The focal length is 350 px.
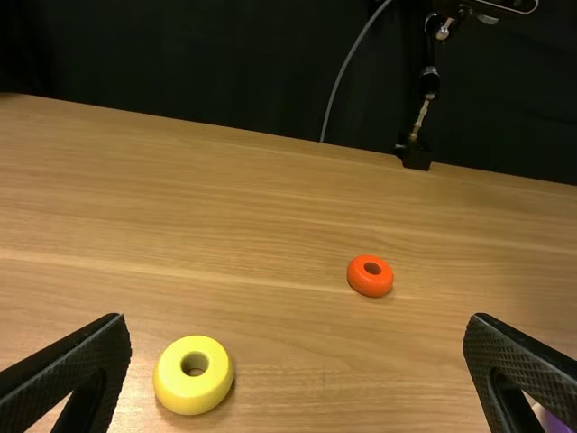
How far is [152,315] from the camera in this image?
0.870 ft

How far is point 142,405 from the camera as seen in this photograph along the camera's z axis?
8.32 inches

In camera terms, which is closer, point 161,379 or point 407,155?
point 161,379

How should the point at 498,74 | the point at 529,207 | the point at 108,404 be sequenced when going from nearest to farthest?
1. the point at 108,404
2. the point at 529,207
3. the point at 498,74

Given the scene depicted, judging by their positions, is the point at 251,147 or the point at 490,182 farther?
the point at 490,182

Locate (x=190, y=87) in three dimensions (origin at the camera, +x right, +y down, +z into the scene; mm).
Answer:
(-185, -234, 644)

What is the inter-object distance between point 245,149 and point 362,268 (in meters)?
0.29

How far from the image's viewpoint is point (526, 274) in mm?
402

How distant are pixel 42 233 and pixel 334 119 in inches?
20.44

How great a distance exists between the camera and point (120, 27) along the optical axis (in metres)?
0.59

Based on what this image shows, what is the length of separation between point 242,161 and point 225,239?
178 millimetres

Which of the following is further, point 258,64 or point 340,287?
point 258,64

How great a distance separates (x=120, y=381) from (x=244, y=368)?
18.1 cm

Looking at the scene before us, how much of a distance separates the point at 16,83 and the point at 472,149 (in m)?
0.86

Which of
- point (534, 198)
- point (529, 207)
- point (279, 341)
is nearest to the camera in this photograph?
point (279, 341)

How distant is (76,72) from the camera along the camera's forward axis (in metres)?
0.63

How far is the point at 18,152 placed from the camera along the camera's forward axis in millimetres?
413

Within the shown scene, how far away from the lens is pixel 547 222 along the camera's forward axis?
526 millimetres

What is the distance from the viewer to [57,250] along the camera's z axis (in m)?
0.30

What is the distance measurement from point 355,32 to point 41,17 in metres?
0.53

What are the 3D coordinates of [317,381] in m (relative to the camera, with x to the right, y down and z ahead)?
(0.018, 0.117, 0.246)

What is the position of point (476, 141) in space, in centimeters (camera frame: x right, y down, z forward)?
(38.4, -15.3, 72.8)

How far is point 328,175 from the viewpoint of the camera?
1.696 feet
